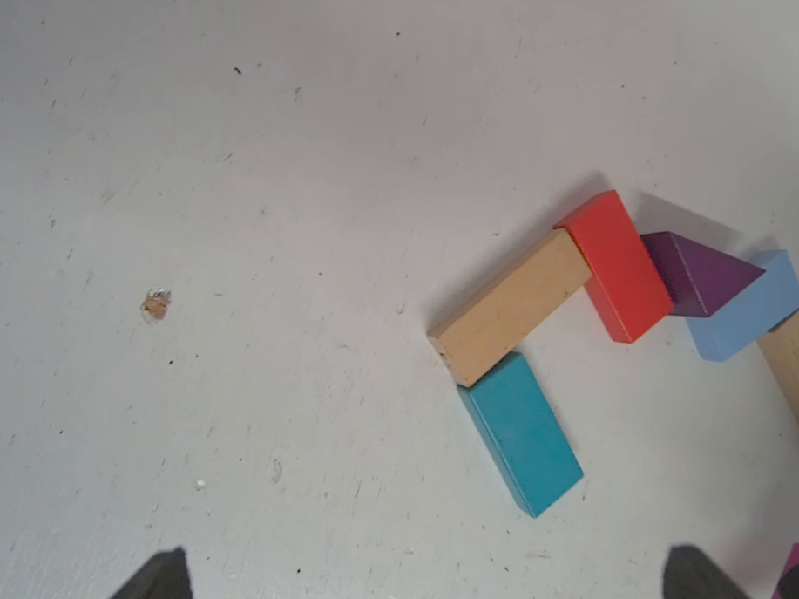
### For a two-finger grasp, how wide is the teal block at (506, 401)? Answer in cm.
3.2cm

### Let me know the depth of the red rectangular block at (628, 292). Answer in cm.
26.7cm

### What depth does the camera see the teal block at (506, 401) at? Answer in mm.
248mm

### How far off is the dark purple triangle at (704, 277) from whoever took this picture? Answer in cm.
26.5cm

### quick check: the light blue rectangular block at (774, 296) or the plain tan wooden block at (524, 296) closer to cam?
the plain tan wooden block

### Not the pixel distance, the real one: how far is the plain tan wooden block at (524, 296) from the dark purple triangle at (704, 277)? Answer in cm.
8.5cm

